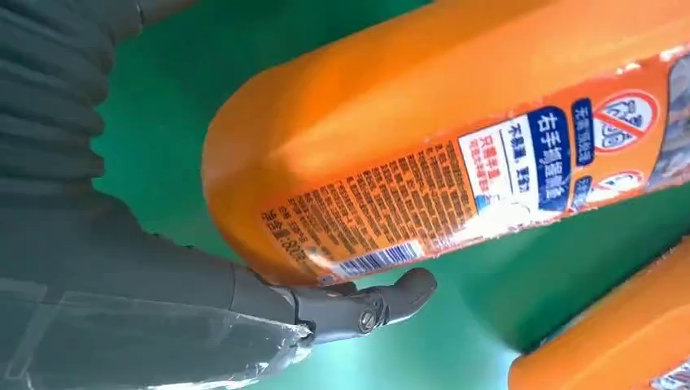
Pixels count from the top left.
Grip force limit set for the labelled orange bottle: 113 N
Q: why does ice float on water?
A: Ice is less dense than liquid water because its molecules sit in a more open crystal structure.
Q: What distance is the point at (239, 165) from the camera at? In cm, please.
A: Somewhere near 10.5cm.
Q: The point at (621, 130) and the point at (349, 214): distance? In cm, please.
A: About 7.3cm apart.
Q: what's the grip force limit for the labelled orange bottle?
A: 113 N
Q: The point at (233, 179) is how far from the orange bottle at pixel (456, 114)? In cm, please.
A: Estimated: 6.6cm.
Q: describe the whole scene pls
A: A large orange bottle with Chinese text and a barcode on its label lies across a green surface. A dark grey robot hand with a ribbed section comes in from the left, with a finger next to the bottle's lower edge. Part of a second orange item shows in the lower right corner.
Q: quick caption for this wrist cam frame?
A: A dark grey robot gripper is next to an orange bottle with a printed label on a green surface, with part of another orange object at the lower right.
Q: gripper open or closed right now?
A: Can't tell, only partly in view
